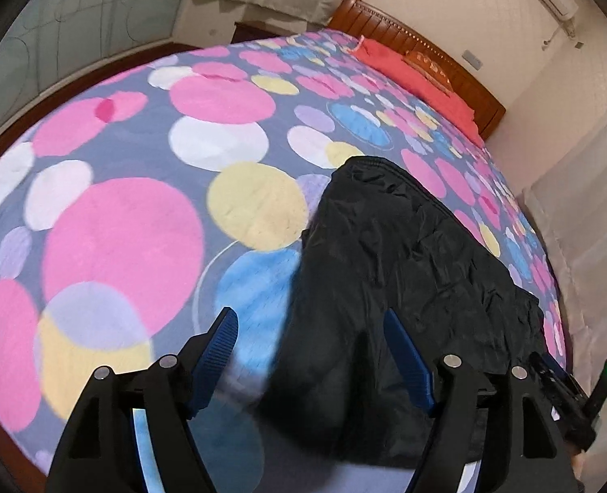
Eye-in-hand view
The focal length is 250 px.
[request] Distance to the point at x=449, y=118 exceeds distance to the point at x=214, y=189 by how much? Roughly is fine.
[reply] By about 862 millimetres.
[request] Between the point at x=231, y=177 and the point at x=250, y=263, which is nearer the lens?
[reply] The point at x=250, y=263.
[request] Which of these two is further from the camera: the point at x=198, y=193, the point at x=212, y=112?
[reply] The point at x=212, y=112, by depth.
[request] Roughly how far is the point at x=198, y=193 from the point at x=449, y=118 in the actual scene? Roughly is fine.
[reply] About 1420 millimetres, straight-line.
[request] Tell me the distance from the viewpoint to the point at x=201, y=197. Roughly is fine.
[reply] I'd say 212 millimetres.
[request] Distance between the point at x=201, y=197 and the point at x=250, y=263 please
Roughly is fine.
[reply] 78 millimetres
